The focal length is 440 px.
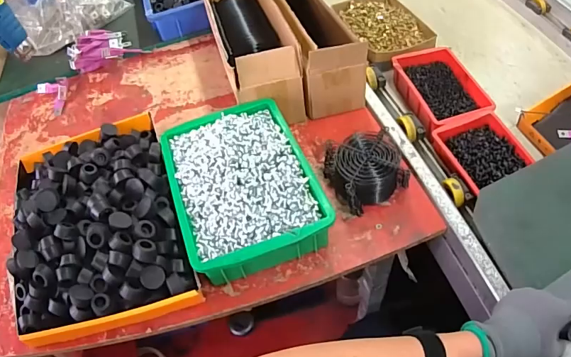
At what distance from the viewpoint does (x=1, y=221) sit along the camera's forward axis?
62.5 centimetres

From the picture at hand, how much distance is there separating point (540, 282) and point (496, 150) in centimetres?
25.0

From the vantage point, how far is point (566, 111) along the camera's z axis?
746 millimetres

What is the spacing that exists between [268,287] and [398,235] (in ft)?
0.599

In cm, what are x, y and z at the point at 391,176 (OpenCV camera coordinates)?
(14.7, 0.0, 59.9)

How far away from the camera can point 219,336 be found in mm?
902

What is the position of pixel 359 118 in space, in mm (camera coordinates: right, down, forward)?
(121, -97, 699)

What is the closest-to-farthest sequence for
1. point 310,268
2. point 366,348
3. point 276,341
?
point 366,348
point 310,268
point 276,341

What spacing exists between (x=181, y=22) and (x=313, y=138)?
0.397 metres

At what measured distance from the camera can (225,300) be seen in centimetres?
53.2

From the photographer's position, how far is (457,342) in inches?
14.91

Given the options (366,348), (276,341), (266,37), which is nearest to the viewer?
(366,348)

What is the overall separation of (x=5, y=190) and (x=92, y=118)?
0.219m

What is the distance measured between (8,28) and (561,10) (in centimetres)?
123.0

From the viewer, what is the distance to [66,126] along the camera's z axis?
752mm

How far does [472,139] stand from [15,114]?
0.897 m

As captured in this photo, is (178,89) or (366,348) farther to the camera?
(178,89)

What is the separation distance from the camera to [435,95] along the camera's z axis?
0.783m

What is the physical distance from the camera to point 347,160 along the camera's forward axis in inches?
23.30

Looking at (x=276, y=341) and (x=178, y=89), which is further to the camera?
(x=276, y=341)

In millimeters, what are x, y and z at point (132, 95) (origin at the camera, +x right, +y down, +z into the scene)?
(-291, -152, 783)

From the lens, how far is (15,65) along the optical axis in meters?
0.881
